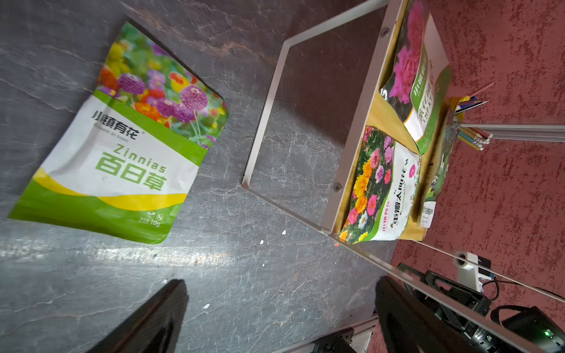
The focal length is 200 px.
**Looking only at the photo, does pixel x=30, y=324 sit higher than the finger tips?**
no

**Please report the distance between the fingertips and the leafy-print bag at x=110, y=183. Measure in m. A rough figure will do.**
0.19

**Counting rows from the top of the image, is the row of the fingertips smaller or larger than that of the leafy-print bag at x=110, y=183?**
larger

